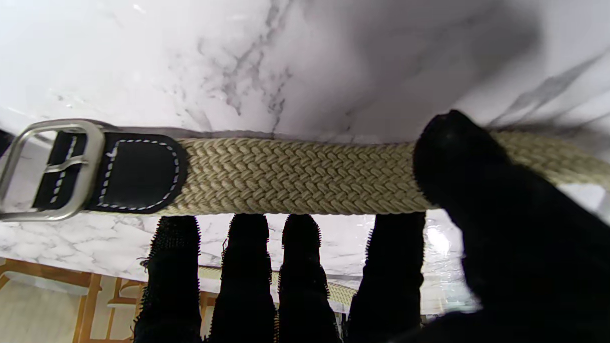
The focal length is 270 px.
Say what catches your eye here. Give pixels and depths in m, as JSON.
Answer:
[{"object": "silver buckle", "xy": [45, 170], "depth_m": 0.109}]

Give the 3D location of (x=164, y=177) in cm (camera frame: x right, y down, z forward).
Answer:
(-5.6, 0.3, 10.7)

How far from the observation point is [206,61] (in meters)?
0.087

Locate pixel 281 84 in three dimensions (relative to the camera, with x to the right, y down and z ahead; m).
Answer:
(-0.008, -0.030, 0.095)

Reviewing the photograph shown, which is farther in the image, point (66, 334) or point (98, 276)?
point (98, 276)

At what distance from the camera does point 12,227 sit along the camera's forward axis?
226mm

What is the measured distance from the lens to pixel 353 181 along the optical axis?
0.115m

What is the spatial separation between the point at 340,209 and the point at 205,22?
8.2 centimetres

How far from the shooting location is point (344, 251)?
0.268m

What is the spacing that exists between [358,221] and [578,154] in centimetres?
12.3

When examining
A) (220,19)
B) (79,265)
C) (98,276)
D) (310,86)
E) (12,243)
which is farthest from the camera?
(98,276)

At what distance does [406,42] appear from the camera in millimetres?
81

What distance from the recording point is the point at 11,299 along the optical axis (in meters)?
0.389

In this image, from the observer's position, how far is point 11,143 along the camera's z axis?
4.72 inches

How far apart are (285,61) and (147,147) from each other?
66 millimetres

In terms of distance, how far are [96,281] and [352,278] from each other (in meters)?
0.472

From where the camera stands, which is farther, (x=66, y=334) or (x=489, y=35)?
(x=66, y=334)

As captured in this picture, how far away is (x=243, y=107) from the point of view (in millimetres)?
104
